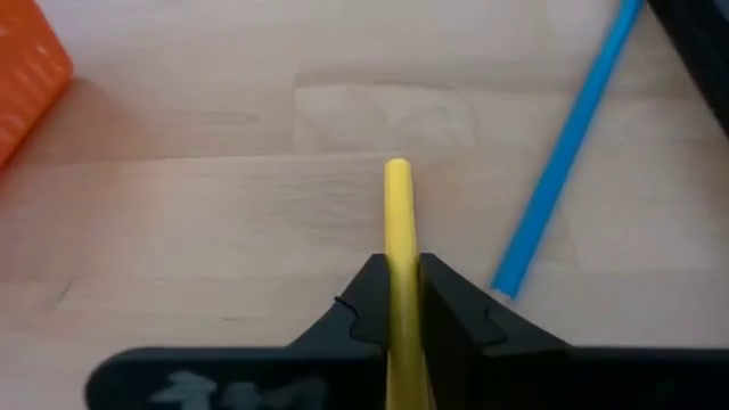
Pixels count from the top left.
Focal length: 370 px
In camera coordinates, the yellow pencil located at column 398, row 216 has a depth of 11 cm.
From the lens, the blue pen located at column 571, row 136 is about 13 cm away.
From the lens, the spot at pixel column 504, row 246 is about 11 cm away.
The estimated depth of the spot at pixel column 666, row 91 from the camera is 13 cm.
Between the spot at pixel column 630, row 202 and the spot at pixel column 224, row 123, the one closer to the camera is the spot at pixel column 630, row 202.
The distance from the camera to the spot at pixel column 18, row 240 is 12 cm.
